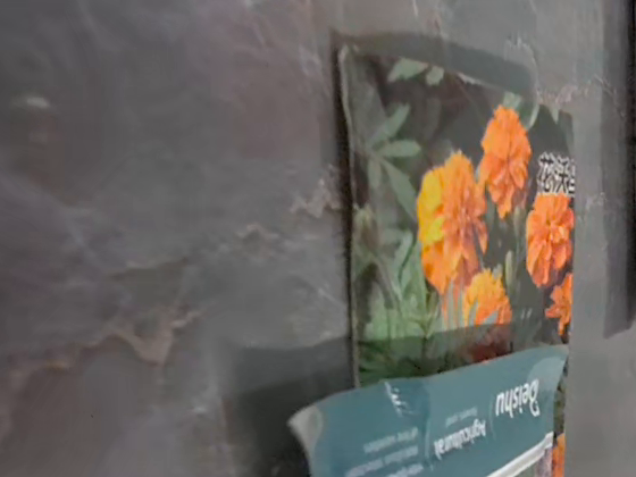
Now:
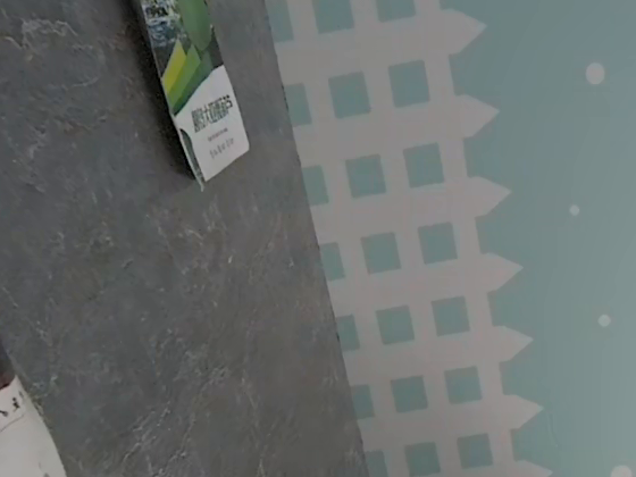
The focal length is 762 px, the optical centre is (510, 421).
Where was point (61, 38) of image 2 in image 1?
[601, 207]
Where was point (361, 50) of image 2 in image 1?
out of view
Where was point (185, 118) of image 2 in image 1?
out of view
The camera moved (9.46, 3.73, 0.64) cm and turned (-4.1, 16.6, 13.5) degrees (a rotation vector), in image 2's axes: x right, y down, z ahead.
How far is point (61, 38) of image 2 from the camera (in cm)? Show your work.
Same point in image 1: (601, 207)
Lens distortion: small, but non-square pixels can throw off triangulation
Depth ≈ 28.0 cm
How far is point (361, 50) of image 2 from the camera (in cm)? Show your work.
Same point in image 1: out of view, so can't triangulate
Depth ≈ 61.3 cm
